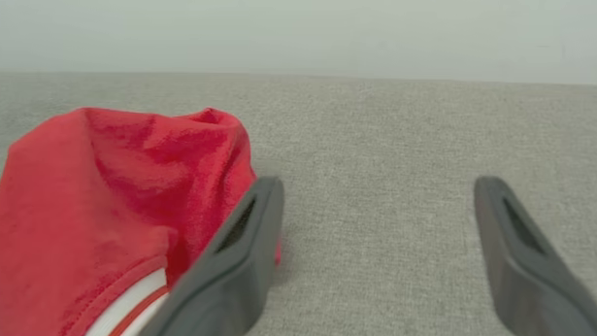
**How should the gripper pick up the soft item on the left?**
It should pinch a raised fold of the fabric and lift it gently.

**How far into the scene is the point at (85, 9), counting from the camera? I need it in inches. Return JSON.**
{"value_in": 27.8}

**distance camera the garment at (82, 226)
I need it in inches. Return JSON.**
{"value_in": 7.8}

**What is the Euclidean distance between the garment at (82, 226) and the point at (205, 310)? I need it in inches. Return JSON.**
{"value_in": 5.4}

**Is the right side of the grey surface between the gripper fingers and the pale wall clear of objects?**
Yes, that part of the grey surface is clear.

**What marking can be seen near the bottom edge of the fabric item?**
It has white bands with a thin reddish stripe between them.

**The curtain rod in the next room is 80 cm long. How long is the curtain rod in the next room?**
80 cm

